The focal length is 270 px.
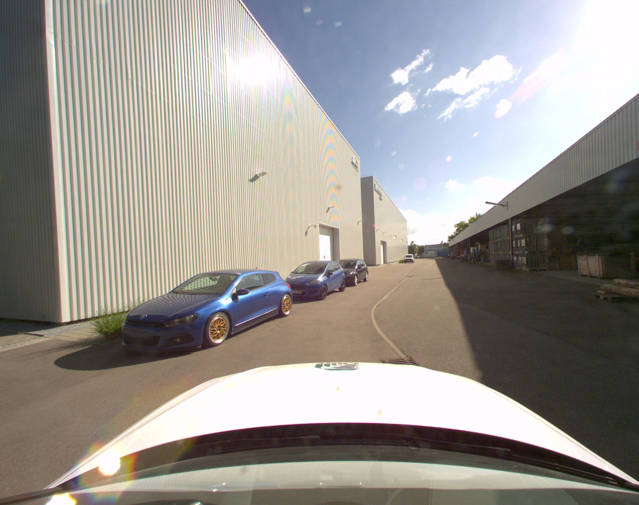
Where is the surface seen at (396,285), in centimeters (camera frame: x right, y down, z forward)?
(436, 181, 1459)

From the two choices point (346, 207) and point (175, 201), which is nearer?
point (175, 201)

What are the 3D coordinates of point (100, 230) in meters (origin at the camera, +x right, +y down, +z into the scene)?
(-6.11, -0.61, 7.83)

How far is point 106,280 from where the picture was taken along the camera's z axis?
25.6 ft

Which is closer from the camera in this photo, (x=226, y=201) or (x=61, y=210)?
(x=61, y=210)

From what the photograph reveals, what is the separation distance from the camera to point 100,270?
7722 millimetres

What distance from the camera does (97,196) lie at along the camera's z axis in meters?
7.81

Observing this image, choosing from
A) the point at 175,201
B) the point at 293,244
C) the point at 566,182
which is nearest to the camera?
the point at 175,201

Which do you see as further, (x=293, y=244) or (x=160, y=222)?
(x=293, y=244)

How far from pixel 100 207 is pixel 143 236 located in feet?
4.43

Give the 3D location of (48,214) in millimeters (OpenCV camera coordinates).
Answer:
(-6774, -934, 7090)

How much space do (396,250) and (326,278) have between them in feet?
196

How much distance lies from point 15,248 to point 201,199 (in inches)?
210

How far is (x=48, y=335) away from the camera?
6249mm

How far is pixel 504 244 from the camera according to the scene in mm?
21987

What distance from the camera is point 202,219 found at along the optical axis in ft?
36.3

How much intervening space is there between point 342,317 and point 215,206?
26.0 feet

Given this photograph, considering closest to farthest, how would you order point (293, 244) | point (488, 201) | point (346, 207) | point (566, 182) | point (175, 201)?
point (175, 201)
point (566, 182)
point (293, 244)
point (488, 201)
point (346, 207)

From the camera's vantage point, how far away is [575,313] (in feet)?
17.4

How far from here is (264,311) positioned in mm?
6449

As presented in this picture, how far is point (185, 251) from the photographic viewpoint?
10.3 m

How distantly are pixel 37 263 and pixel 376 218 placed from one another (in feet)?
134

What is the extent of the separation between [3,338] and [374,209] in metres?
41.1
